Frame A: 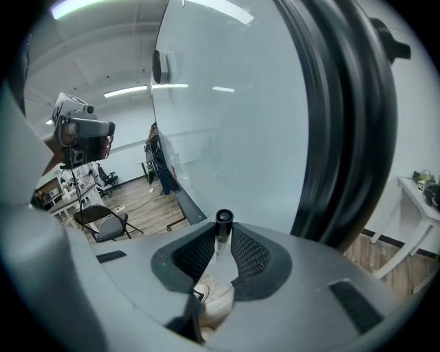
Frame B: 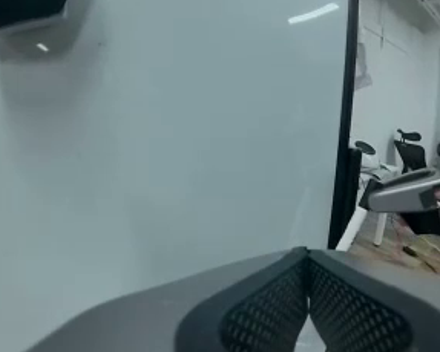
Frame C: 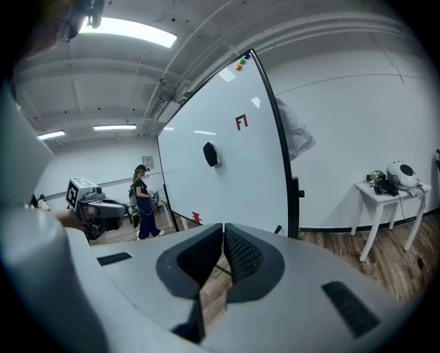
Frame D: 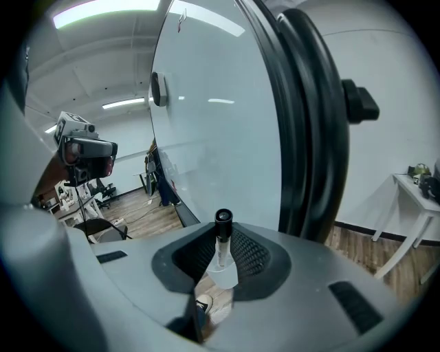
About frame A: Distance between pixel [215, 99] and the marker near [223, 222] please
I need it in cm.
13.2 centimetres.
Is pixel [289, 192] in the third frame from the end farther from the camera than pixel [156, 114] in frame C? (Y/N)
N.
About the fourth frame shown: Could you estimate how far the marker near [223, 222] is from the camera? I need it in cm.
9.7 centimetres.
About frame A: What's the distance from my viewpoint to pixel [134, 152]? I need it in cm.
312.3 centimetres.
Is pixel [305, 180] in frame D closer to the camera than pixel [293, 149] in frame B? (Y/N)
Y.
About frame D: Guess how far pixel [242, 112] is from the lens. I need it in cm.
8.5 centimetres.
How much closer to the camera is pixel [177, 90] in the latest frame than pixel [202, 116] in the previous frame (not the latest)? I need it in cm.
35.2 centimetres.
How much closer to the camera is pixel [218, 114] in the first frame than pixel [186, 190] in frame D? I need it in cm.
25.1 centimetres.
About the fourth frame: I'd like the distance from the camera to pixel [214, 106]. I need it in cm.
11.2 centimetres.
